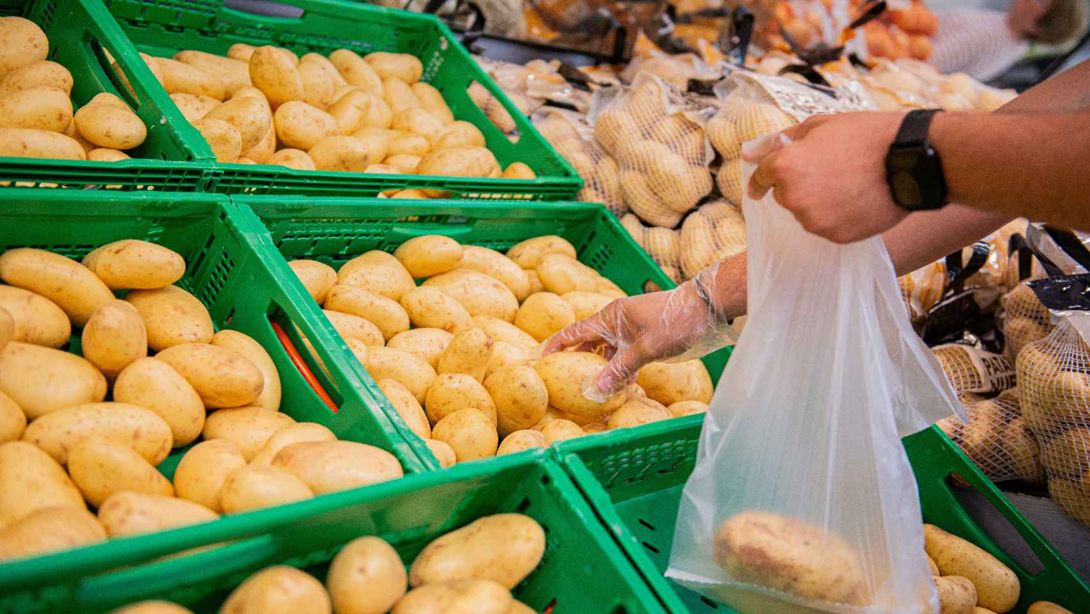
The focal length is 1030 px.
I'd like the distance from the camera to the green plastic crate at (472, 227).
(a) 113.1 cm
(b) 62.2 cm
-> a
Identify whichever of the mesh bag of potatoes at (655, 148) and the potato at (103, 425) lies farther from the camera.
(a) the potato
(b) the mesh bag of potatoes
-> b
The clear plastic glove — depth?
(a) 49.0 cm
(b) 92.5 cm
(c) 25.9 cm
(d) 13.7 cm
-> b
